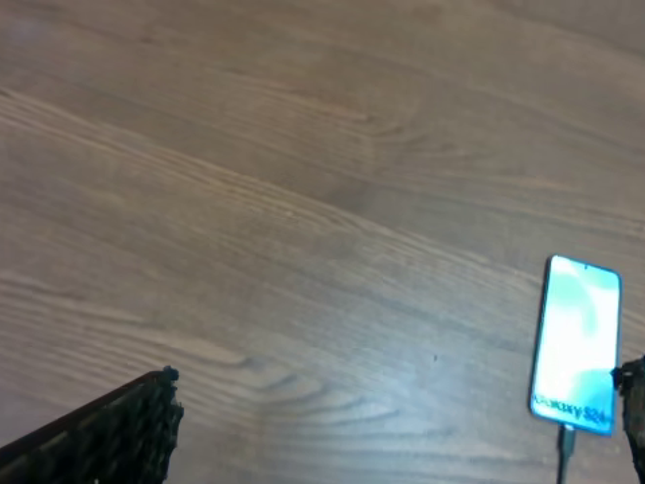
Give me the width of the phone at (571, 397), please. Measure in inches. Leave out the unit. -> 3.1
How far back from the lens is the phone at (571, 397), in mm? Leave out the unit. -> 388
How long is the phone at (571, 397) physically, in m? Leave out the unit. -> 0.154
